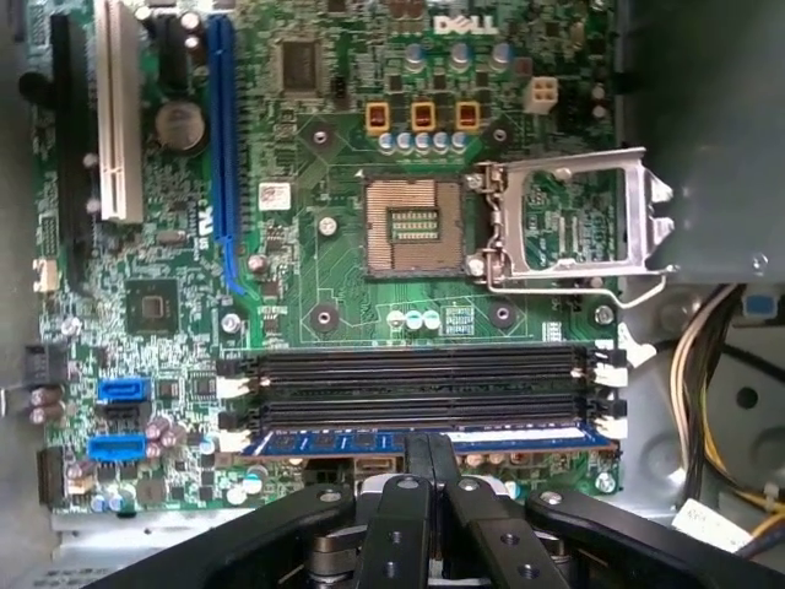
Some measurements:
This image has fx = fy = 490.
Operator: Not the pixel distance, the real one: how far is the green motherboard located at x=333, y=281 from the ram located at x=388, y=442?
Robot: Around 6.9 cm.
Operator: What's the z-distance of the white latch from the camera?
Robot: Around 18.8 cm.
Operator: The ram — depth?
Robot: Around 18.8 cm.
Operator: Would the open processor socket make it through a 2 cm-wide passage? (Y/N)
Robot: N.
